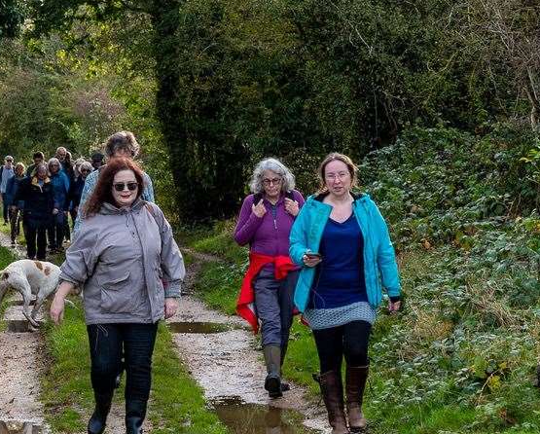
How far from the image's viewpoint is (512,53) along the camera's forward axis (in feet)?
54.0

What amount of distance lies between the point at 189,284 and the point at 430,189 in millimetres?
6127

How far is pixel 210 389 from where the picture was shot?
39.6ft

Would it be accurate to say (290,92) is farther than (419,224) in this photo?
Yes

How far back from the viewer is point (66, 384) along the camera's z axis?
12.1m

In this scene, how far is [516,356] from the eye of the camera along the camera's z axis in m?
10.0

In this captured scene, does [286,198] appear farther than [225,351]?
No

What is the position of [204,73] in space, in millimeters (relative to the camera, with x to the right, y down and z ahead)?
(-1511, -3327, 28725)

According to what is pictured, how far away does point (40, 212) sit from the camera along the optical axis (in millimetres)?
23495

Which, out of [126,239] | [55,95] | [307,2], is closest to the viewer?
[126,239]

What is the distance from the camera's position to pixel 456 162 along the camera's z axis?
1781cm

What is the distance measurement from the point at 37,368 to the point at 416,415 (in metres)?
4.94

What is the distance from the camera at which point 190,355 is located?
1422 cm

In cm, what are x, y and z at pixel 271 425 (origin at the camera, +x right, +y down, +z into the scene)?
(1, 171, 1035)

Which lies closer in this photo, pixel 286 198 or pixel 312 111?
pixel 286 198

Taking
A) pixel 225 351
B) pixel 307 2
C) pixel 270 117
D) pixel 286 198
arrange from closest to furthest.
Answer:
pixel 286 198 < pixel 225 351 < pixel 307 2 < pixel 270 117

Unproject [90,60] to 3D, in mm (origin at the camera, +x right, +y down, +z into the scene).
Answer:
(-5472, -4770, 37747)

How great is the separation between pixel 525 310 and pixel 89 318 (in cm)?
395

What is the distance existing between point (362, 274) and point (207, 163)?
23377mm

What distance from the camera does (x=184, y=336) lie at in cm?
1577

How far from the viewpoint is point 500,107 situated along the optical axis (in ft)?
61.1

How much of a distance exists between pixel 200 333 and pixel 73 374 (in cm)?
375

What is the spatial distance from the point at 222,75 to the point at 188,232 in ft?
25.7
